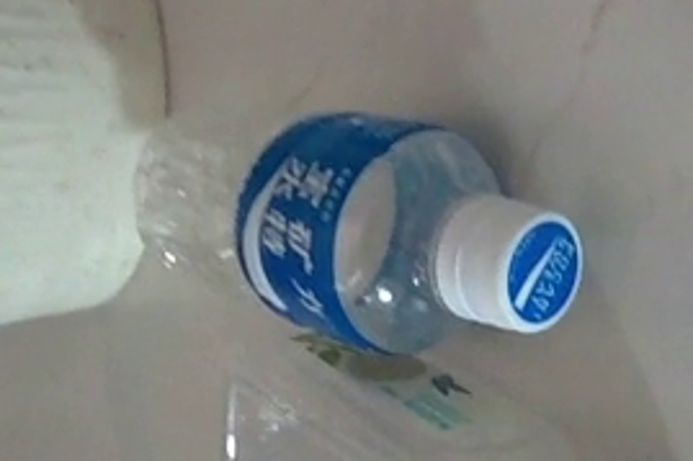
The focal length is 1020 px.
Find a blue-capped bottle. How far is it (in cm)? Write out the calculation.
Location: (369, 225)
Endpoints: (359, 114), (359, 346)
Apparent span = 346 - 114 = 232 px
Real span ~ 6.1 cm
Depth = focal length * real span / apparent span = 1020 * 6.1 / 232 = 26.8 cm
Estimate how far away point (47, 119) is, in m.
0.400
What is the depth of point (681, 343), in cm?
24.7
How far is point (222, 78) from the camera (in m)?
0.401
